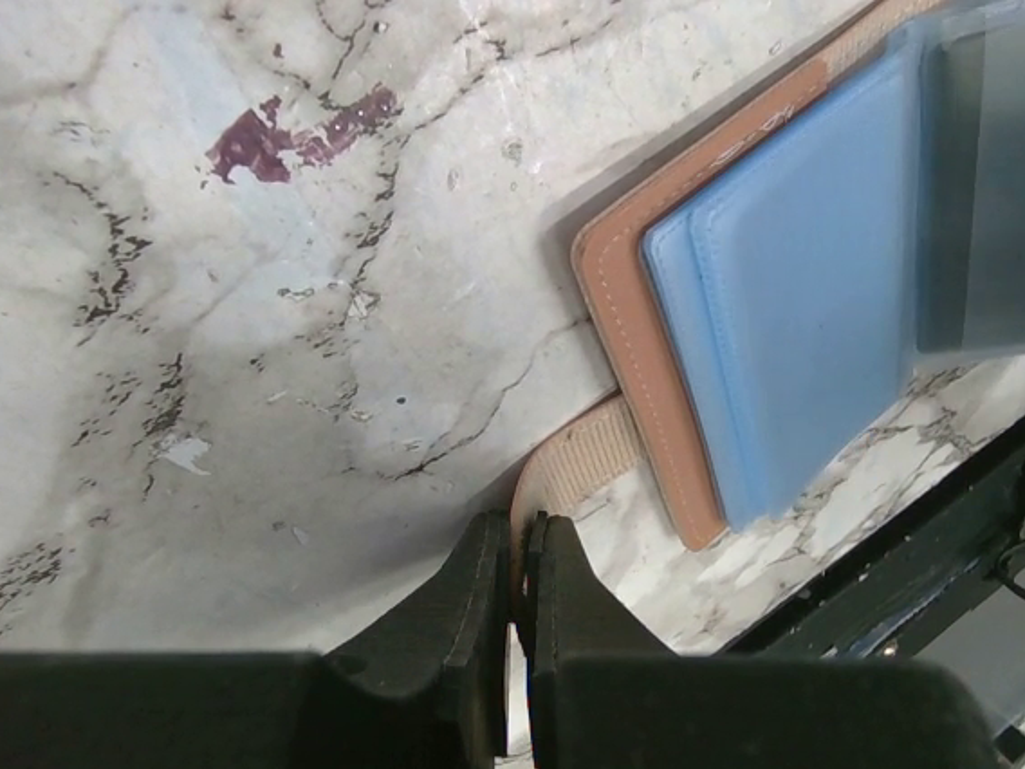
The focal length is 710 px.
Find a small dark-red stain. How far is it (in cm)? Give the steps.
Pixel: (257, 145)
Edge pixels: (213, 166), (392, 93)
Apparent size = sqrt((392 - 213)**2 + (166 - 93)**2) = 193 px
Physical size ~ 2.5 cm
Depth = focal length * physical size / apparent size = 710 * 2.5 / 193 = 9.2 cm
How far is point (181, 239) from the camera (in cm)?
9.1
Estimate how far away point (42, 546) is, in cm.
10.4
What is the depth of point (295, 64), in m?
0.087
